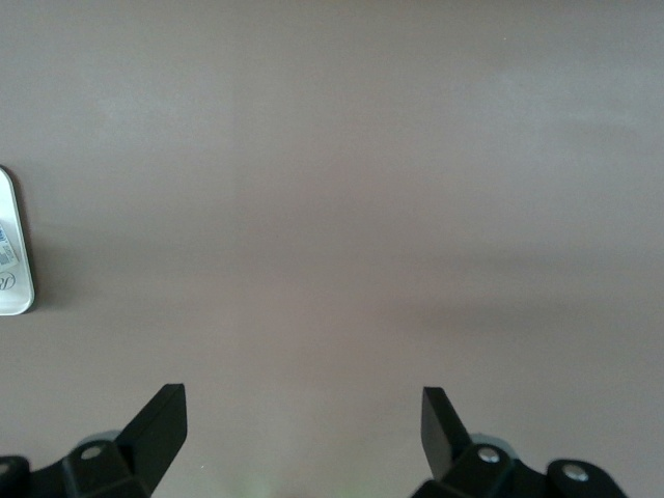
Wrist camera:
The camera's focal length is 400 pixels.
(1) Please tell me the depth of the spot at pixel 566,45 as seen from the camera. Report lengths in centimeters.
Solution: 51.5 centimeters
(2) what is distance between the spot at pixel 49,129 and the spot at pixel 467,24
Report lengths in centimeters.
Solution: 57.1 centimeters
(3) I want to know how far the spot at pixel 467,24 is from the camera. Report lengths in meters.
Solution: 0.510 meters
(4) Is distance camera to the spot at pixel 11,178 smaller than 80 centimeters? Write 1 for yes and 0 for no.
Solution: 1
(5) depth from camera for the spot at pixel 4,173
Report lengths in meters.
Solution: 0.545 meters
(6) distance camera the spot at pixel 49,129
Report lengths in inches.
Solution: 21.2 inches
